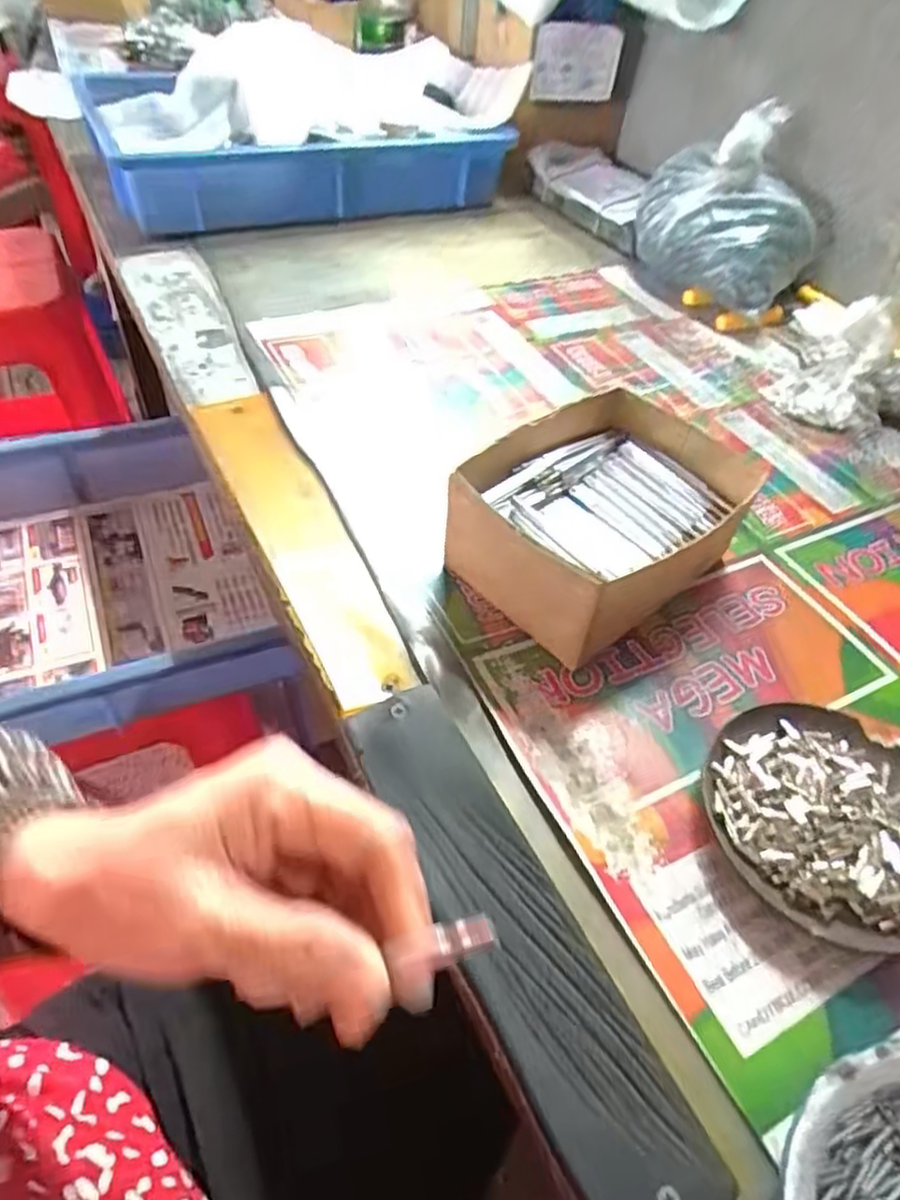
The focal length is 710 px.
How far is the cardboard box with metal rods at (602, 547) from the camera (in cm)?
41.4
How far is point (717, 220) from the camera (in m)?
0.592
